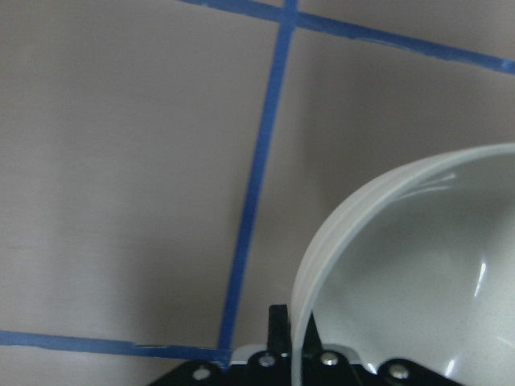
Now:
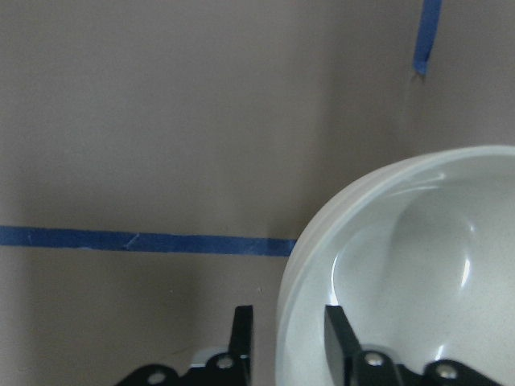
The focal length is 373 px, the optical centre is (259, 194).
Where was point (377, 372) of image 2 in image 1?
on the gripper
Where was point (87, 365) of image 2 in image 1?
out of view
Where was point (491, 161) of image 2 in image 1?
out of view
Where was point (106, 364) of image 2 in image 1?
out of view
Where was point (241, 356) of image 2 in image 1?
on the gripper
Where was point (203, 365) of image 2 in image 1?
on the gripper
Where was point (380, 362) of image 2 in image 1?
on the gripper
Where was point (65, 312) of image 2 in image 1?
out of view
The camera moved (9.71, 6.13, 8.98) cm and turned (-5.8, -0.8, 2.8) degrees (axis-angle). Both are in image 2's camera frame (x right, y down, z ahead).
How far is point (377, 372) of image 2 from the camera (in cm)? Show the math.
In image 1: it moves with the camera, so can't triangulate
Depth ≈ 10.6 cm
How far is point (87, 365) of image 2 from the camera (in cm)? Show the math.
In image 1: out of view, so can't triangulate
Depth ≈ 19.8 cm
